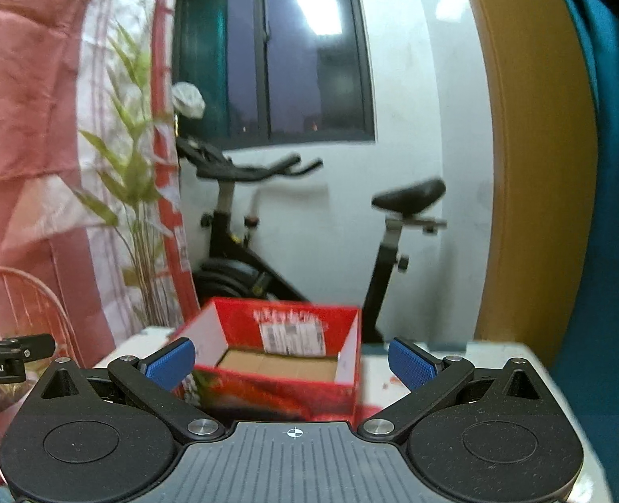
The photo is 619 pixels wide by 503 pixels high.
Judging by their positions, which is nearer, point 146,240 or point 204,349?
point 204,349

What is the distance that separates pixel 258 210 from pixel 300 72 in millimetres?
698

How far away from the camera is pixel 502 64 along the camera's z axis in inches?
17.62

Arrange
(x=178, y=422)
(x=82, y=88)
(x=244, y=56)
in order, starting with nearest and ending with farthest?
(x=178, y=422), (x=82, y=88), (x=244, y=56)

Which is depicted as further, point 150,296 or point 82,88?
point 150,296

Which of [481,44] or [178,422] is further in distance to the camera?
[481,44]

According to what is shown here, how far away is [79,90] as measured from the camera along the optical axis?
1.438 feet

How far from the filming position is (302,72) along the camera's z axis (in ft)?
4.004

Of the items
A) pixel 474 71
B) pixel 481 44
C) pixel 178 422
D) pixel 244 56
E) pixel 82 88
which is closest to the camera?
pixel 178 422

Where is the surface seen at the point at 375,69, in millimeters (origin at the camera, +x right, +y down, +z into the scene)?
(277, -746, 1035)

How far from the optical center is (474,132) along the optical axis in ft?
2.280

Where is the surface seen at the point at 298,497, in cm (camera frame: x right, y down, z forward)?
(-0.1, 4.2, 3.8)

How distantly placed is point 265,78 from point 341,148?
54.5 cm

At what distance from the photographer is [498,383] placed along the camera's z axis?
7.1cm

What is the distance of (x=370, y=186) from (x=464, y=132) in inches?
18.15

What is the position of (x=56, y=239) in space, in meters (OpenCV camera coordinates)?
(-0.497, -0.032, 0.433)

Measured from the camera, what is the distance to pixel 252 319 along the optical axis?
58.4 cm

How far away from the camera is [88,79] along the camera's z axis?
1.493ft

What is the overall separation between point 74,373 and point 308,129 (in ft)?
4.450

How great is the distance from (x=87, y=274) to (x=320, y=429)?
26.44 inches

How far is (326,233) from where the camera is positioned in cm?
124.1

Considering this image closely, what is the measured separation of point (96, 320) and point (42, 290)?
0.173m

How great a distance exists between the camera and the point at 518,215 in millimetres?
527
